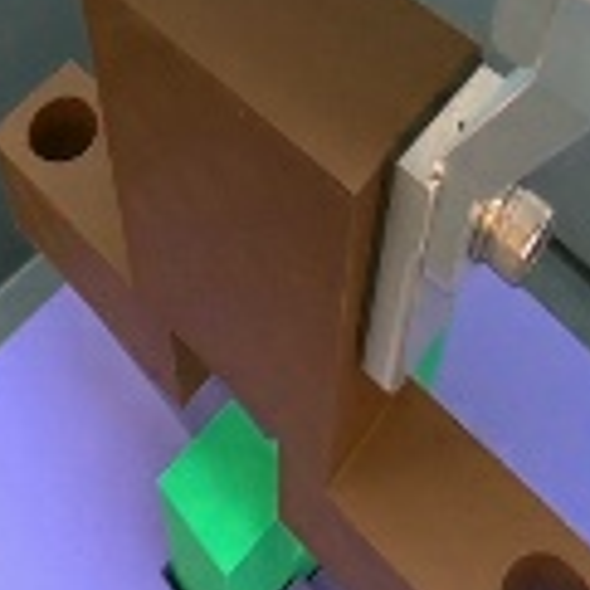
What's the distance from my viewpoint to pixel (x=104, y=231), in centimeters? 19.8 centimeters
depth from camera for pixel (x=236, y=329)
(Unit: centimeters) 15.8 centimeters
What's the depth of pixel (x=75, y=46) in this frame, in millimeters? 365 millimeters
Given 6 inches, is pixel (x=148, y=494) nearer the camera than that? no
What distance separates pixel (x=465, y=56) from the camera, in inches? 4.7 inches
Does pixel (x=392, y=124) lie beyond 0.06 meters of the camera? yes
